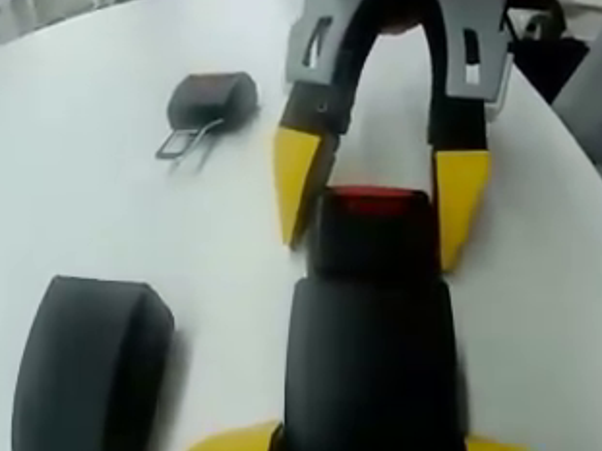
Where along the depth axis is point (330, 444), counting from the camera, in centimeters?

~9.4cm.

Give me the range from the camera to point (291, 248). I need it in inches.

~7.2in.

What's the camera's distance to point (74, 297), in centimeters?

~13.6cm.

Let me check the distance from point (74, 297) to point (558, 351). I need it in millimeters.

~189mm.

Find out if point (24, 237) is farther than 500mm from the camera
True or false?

False.

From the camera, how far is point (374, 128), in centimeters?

~25.3cm.

